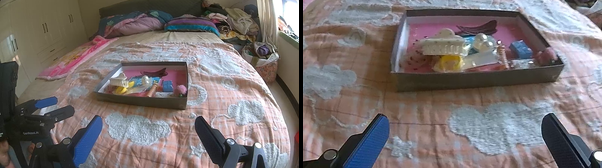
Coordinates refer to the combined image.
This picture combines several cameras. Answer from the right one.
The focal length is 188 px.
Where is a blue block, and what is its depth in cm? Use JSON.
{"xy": [520, 49], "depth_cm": 36.0}
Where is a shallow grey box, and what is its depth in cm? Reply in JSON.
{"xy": [476, 81], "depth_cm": 29.4}
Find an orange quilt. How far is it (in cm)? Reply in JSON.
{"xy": [434, 129], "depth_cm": 24.4}
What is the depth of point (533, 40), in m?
0.422
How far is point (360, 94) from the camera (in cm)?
26.5
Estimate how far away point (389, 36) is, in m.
0.387
